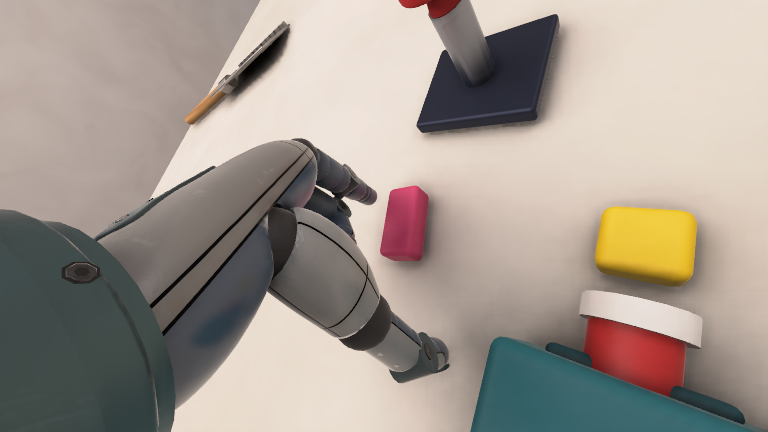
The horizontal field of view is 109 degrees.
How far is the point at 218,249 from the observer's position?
0.061 m

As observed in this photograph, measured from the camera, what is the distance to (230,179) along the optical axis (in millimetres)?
78

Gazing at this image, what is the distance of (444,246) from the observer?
18.6 cm

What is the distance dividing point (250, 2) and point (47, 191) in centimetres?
226.9

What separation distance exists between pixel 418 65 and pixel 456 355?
10.31 inches

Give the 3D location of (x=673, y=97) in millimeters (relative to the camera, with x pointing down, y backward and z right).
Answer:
(-60, -141, 147)

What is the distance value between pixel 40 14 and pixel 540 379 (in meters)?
3.097

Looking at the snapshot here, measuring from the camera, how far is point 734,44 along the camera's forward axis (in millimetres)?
135

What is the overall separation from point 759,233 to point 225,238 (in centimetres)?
18.7

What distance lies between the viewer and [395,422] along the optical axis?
16.2 cm

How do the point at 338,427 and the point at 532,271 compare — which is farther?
the point at 338,427

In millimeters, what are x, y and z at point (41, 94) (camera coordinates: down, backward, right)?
(-788, -1802, -2222)

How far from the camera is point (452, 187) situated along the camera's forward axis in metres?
0.200

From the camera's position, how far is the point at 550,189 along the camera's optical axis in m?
0.160

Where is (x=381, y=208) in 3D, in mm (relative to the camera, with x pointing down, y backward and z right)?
(-6, -235, -2)

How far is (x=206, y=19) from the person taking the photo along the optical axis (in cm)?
241.9

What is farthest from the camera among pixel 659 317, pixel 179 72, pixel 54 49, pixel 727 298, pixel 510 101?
pixel 179 72

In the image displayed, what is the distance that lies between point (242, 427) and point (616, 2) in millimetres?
419

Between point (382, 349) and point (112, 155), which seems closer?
point (382, 349)

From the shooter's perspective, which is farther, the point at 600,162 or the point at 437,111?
the point at 437,111

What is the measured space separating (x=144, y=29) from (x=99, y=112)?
0.730 metres

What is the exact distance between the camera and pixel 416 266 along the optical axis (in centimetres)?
19.3

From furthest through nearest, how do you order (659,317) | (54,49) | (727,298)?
(54,49) > (727,298) > (659,317)
